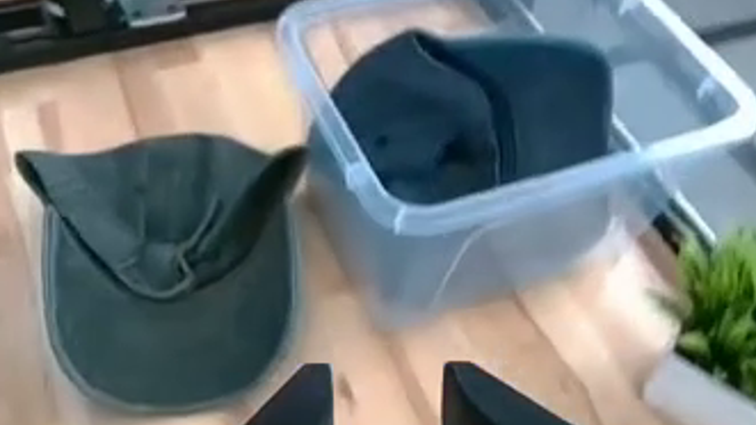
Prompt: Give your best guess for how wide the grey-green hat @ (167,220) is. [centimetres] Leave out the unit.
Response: 15.7

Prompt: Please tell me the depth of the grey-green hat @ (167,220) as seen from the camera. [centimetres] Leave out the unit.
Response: 53.4

